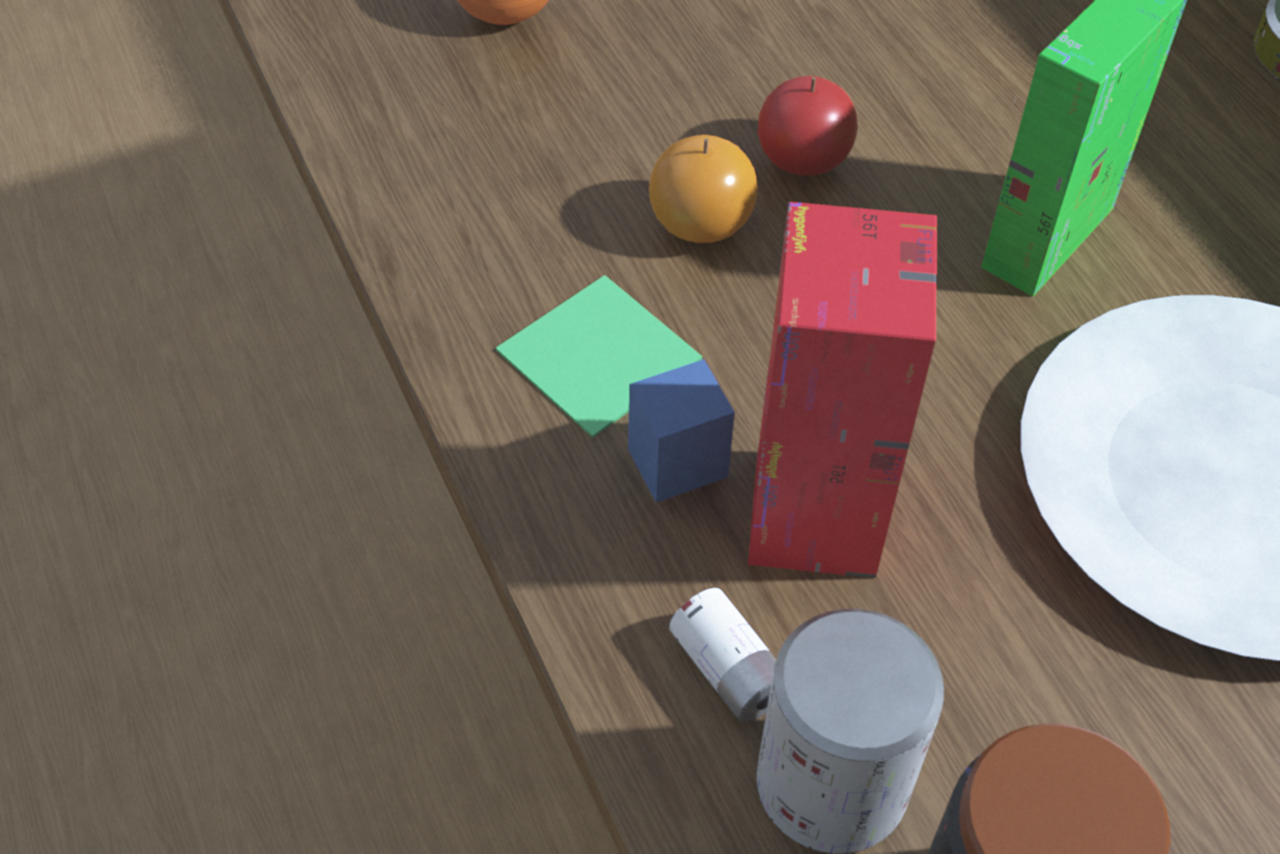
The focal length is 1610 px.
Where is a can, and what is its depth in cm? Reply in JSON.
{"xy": [847, 729], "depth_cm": 68.4}
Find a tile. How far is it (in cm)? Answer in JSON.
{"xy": [595, 353], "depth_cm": 94.4}
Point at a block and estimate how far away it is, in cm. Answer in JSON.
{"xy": [680, 430], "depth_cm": 84.0}
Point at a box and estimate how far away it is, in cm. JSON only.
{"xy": [1078, 135], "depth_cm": 87.4}
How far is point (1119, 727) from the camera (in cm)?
80.7
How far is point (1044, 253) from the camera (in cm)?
94.8
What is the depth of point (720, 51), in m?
1.11
